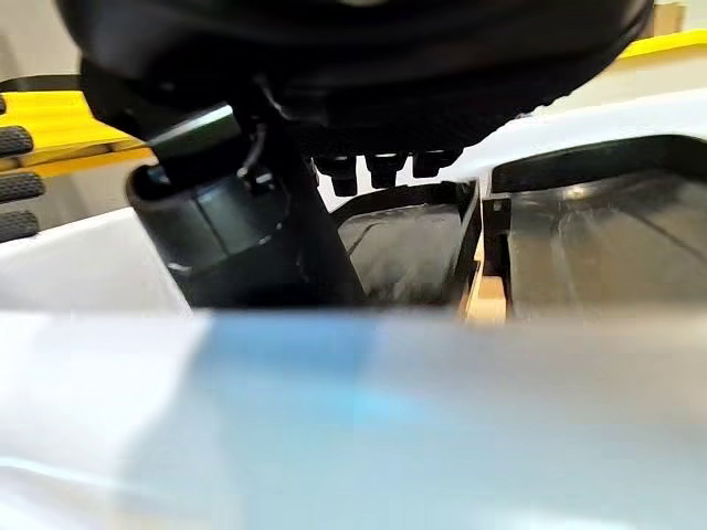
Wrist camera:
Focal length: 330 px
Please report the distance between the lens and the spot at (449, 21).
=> 38mm.
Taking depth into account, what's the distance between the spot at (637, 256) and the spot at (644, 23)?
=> 143mm.
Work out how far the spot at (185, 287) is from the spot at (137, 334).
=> 23mm.
